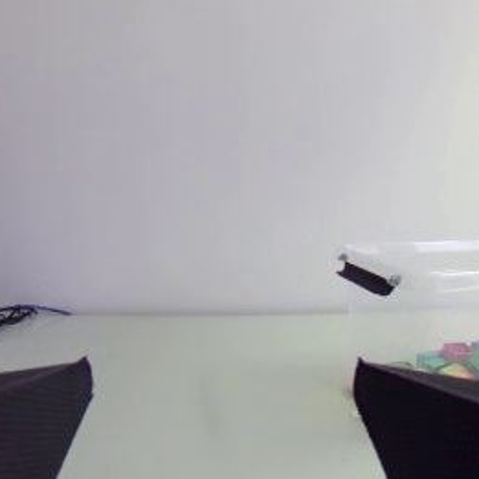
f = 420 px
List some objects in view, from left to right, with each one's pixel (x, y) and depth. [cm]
colorful toy block: [430, 360], 35.0 cm
colorful toy block: [456, 353], 35.5 cm

